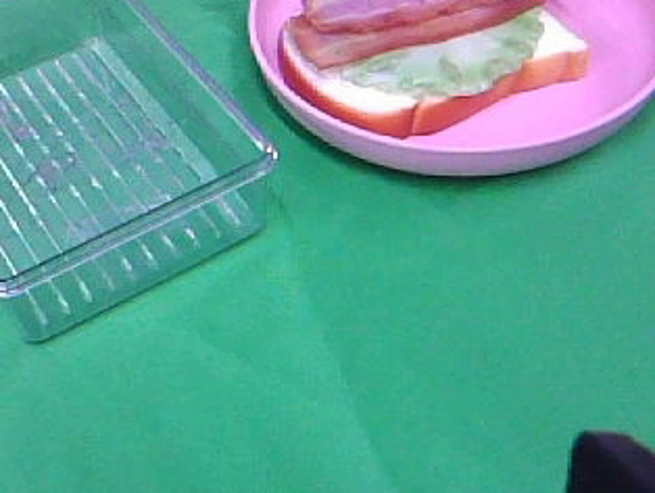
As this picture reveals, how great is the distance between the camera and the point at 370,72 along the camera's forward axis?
0.498 m

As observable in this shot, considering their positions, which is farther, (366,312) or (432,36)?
(432,36)

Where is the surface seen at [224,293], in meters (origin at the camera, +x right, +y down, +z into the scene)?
(-0.045, 0.021, 0.446)

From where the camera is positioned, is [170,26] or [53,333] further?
[170,26]

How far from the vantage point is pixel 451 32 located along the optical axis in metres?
0.514

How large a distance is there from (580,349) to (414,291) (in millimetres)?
71

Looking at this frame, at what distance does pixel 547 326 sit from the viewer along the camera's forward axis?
43.5 centimetres

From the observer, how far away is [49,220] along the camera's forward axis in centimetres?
47.3

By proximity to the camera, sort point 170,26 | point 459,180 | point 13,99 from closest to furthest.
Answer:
point 459,180, point 13,99, point 170,26

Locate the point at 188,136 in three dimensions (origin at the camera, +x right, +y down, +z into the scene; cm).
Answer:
(-6.9, -5.5, 50.8)

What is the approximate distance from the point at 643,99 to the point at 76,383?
28.0cm

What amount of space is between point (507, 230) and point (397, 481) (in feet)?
0.444

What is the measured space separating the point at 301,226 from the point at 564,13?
19.7 cm

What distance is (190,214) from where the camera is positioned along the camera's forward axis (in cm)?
42.8

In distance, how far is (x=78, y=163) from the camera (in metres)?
0.498

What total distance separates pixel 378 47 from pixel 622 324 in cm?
17.4

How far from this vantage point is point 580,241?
465mm

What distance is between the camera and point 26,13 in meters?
0.530

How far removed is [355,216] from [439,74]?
82 millimetres

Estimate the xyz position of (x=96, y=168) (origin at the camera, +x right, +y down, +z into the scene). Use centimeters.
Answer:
(-11.3, -3.8, 49.5)

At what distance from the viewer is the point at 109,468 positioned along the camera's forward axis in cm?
39.1

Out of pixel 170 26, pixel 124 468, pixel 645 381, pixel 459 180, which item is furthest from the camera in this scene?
pixel 170 26
